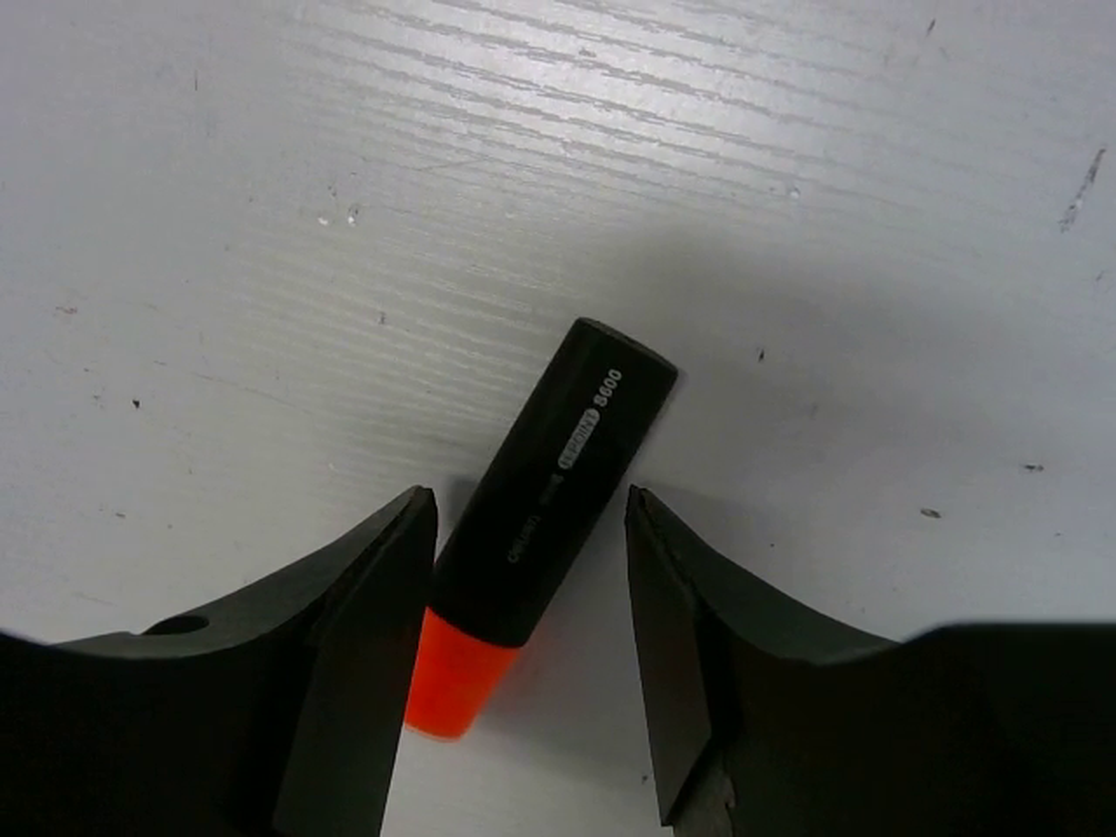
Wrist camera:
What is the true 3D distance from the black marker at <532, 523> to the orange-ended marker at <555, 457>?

About 16 mm.

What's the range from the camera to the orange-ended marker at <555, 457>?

144 mm.

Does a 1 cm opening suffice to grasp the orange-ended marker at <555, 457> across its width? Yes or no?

no

